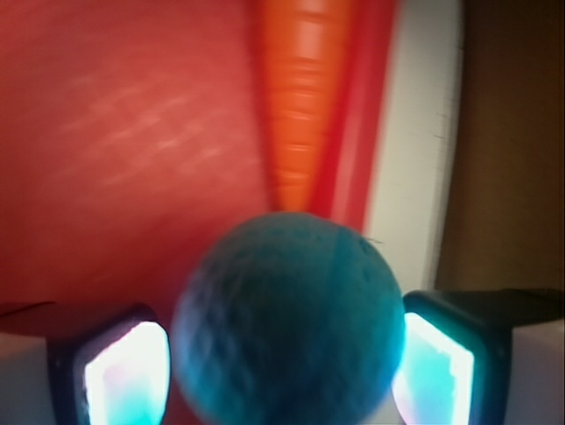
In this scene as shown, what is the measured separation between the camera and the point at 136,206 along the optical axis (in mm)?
80

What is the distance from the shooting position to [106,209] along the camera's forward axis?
78 millimetres

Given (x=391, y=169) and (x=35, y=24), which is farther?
(x=391, y=169)

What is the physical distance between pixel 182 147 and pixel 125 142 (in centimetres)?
1.5

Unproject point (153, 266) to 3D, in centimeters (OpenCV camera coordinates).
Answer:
(-3.3, 1.4, 8.3)

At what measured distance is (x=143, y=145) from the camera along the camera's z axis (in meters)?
0.08

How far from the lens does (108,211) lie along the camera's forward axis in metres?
0.08

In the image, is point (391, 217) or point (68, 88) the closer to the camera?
point (68, 88)

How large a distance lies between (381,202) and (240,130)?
0.06m

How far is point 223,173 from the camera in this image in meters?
0.09

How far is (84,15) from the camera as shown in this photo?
0.237ft

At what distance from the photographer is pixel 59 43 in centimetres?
7.1

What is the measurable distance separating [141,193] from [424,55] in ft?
0.39

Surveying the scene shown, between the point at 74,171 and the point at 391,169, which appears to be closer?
the point at 74,171

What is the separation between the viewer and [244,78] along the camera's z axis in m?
0.09

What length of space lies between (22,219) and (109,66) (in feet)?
0.15

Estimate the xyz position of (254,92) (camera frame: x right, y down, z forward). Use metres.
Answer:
(-0.005, -0.039, 0.090)

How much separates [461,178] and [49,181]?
148 mm

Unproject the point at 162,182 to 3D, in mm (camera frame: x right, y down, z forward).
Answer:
(-30, -10, 82)

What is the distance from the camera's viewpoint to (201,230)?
0.09m
